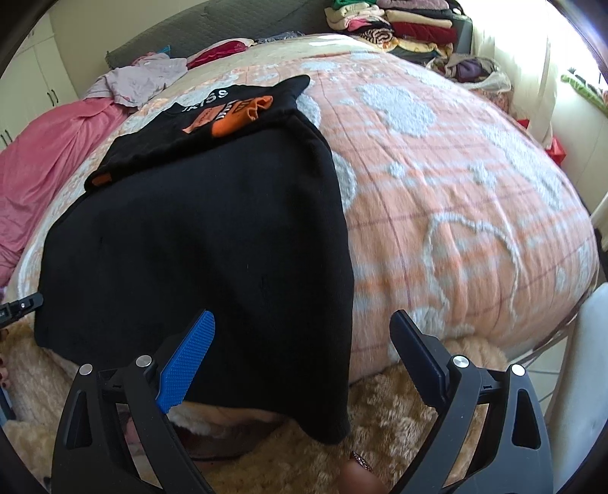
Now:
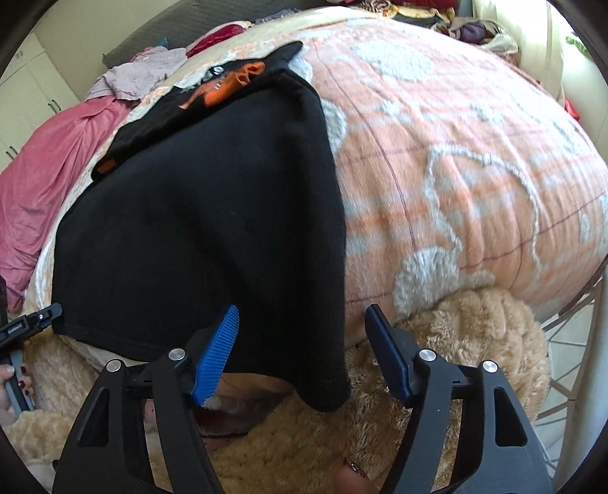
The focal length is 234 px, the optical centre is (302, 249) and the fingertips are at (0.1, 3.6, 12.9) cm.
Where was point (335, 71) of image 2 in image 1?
[343, 117]
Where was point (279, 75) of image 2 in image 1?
[290, 117]
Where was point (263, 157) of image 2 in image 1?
[274, 210]
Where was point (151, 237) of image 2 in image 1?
[153, 275]
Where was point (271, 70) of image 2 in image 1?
[281, 108]
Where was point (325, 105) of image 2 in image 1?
[335, 158]
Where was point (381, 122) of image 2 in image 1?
[388, 185]
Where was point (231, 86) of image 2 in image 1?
[239, 119]
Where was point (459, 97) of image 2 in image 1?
[458, 156]
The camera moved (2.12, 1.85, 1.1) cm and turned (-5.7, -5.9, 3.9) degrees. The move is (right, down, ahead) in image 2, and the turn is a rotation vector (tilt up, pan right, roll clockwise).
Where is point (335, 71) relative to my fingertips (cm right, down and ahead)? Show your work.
In image 1: (343, 117)
Lens distortion: too large to triangulate
Depth ≈ 18.9 cm
Right of the camera ≈ 3.4 cm
Down from the camera ≈ -18.5 cm
Offset = (right, down, depth) - fingertips = (3.4, -18.5, 18.9) - (0.1, 3.6, 12.9) = (3.3, -22.1, 6.0) cm
Between the fingers? no
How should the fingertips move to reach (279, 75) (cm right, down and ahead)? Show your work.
In image 1: (290, 117)
Lens distortion: too large to triangulate
Depth ≈ 17.9 cm
Right of the camera ≈ -2.2 cm
Down from the camera ≈ -16.7 cm
Offset = (right, down, depth) - fingertips = (-2.2, -16.7, 17.9) - (0.1, 3.6, 12.9) = (-2.3, -20.3, 5.0) cm
Between the fingers? no
